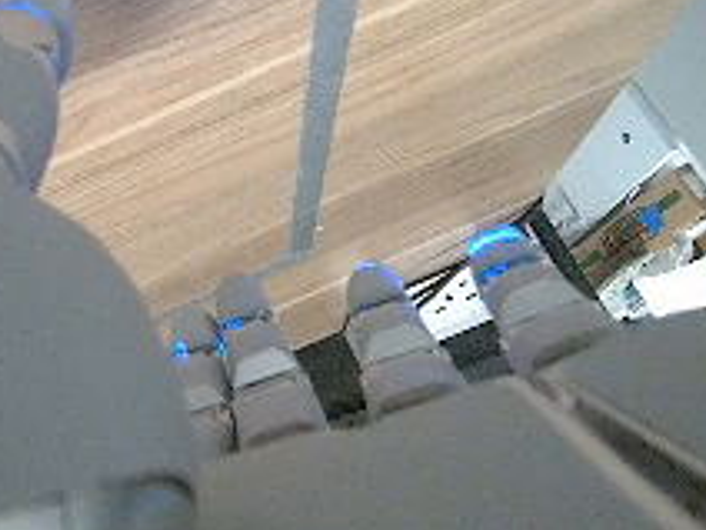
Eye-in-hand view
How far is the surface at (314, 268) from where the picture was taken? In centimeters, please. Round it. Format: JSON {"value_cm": 59}
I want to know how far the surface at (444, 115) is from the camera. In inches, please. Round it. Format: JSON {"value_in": 18}
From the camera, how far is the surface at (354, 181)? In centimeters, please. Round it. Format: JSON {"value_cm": 47}
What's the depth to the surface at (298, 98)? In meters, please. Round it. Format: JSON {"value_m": 0.35}
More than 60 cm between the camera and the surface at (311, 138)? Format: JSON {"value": false}
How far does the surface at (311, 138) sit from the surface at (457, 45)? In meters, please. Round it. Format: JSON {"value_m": 0.08}
